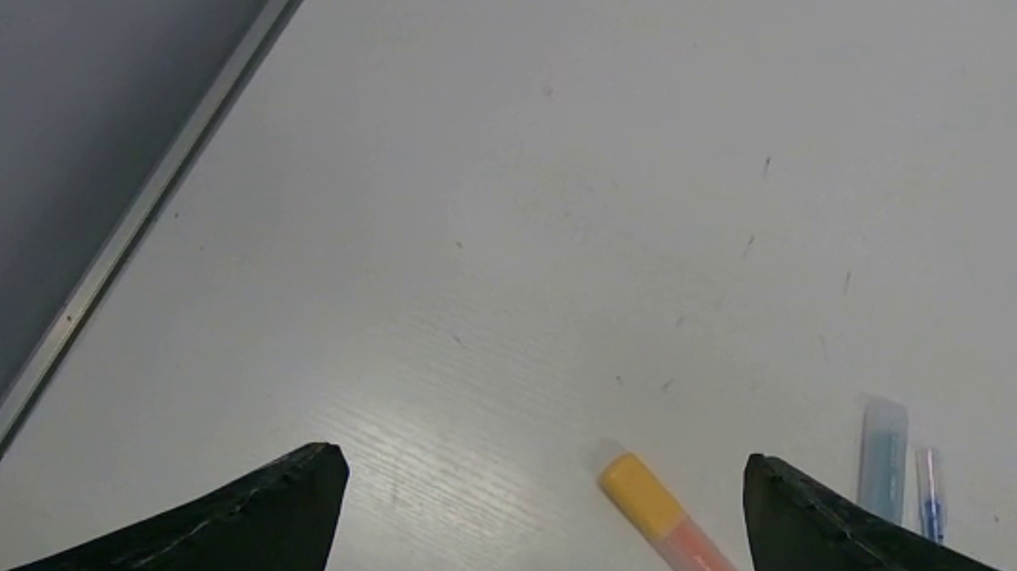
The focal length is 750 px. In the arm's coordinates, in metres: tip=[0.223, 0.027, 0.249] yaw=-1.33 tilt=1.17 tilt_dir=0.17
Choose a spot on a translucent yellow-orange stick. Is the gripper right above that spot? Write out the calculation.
Translucent yellow-orange stick: pixel (677, 547)
Going straight down, the gripper lands at: (483, 543)
Error right in the picture ≈ 0.098 m
Error up in the picture ≈ -0.001 m
Picture right, in the arm's axes = (cos(yaw), sin(yaw)) = (cos(-1.33), sin(-1.33)) = (0.238, -0.971)
Picture up, in the arm's axes = (-sin(yaw), cos(yaw)) = (0.971, 0.238)
Move = error right × picture right + error up × picture up = 0.098 × (0.238, -0.971) + (-0.001) × (0.971, 0.238) = (0.022, -0.095) m
Goal = tip + move = (0.223, 0.027) + (0.022, -0.095) = (0.245, -0.068) m
Length of the move = √(0.022² + (-0.095)²) = 0.098 m
Lined up (within 0.02 m)? 0.098 ≥ 0.02, so no
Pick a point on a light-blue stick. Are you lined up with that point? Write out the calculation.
Light-blue stick: pixel (881, 462)
Going straight down, the gripper lands at: (483, 543)
Error right in the picture ≈ 0.219 m
Error up in the picture ≈ 0.047 m
Picture right, in the arm's axes = (cos(yaw), sin(yaw)) = (cos(-1.33), sin(-1.33)) = (0.238, -0.971)
Picture up, in the arm's axes = (-sin(yaw), cos(yaw)) = (0.971, 0.238)
Move = error right × picture right + error up × picture up = 0.219 × (0.238, -0.971) + 0.047 × (0.971, 0.238) = (0.098, -0.201) m
Goal = tip + move = (0.223, 0.027) + (0.098, -0.201) = (0.321, -0.174) m
Length of the move = √(0.098² + (-0.201)²) = 0.224 m
Lined up (within 0.02 m)? 0.224 ≥ 0.02, so no
